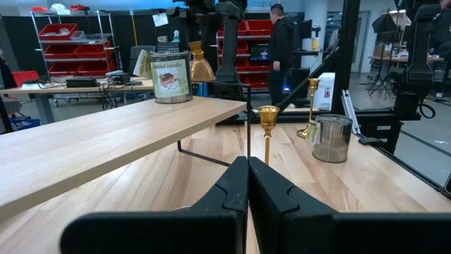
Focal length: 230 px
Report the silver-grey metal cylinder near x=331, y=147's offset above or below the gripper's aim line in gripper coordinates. down: 0.151 meters
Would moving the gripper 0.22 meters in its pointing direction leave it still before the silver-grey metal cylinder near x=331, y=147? yes
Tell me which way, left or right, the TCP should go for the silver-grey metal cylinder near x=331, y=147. right
